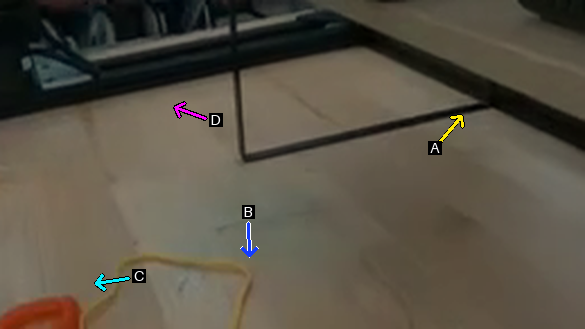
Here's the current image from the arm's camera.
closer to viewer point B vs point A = point B
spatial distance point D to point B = 0.284 m
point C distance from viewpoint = 0.409 m
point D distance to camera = 0.676 m
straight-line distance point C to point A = 0.325 m
